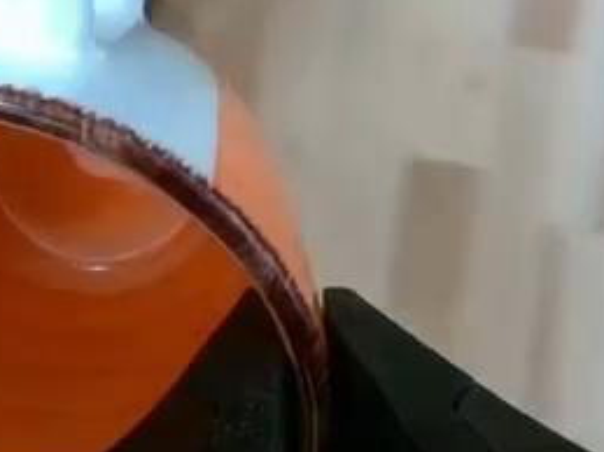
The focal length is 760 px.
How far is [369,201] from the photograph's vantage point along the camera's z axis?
430mm

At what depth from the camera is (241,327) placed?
0.09 m

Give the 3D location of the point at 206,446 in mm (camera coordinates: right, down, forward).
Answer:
(-8, 18, 63)

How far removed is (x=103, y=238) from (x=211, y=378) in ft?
0.27

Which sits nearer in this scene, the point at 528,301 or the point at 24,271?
the point at 24,271

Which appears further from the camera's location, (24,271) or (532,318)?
(532,318)

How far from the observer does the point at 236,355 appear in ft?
0.27

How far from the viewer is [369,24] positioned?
426 millimetres

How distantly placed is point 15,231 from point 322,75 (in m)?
0.30

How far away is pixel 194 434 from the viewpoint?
0.07 m

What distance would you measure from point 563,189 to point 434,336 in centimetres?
11.3

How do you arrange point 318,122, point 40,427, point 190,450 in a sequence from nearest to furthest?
1. point 190,450
2. point 40,427
3. point 318,122

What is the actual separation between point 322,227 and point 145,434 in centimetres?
36.2

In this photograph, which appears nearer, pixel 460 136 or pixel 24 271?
pixel 24 271

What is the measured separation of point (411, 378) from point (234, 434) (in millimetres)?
21

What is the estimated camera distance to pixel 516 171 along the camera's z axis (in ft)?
1.46

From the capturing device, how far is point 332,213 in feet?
1.40

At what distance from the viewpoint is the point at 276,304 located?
8.8 centimetres

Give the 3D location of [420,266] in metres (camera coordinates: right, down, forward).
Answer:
(0.066, 0.023, 0.437)

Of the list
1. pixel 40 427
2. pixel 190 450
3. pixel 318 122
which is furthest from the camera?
pixel 318 122

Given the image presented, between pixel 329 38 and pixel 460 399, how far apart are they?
36.9cm

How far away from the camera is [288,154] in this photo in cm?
42.0

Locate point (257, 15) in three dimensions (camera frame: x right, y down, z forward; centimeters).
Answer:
(-2.6, -11.8, 41.6)
